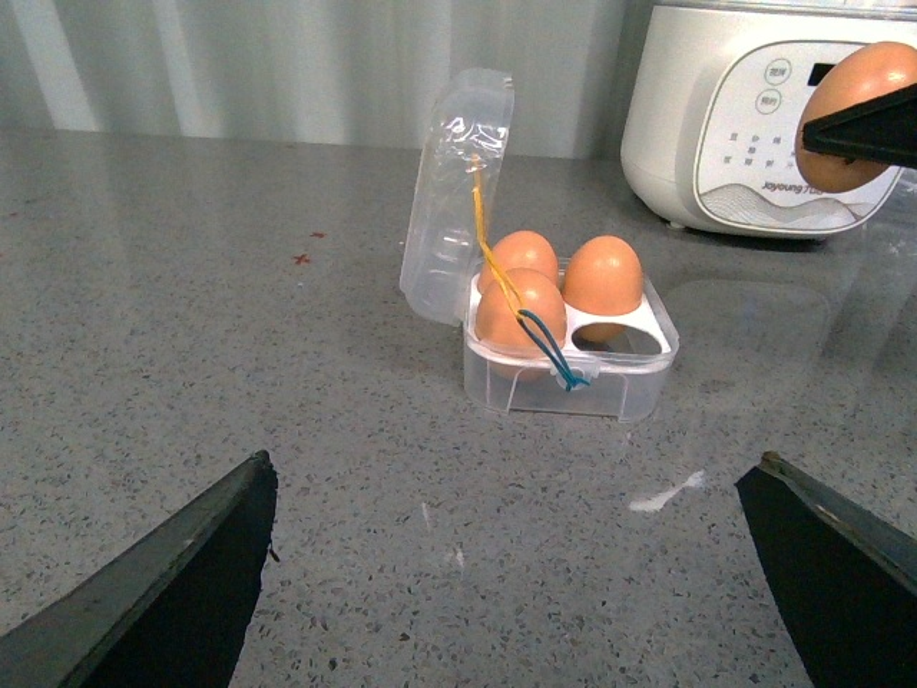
If you stood in front of the camera looking at it, would the box located at <625, 376> be on your right?
no

To slide the box located at <625, 376> to the nearest side edge of the photo, which way should it move, right or left?
right

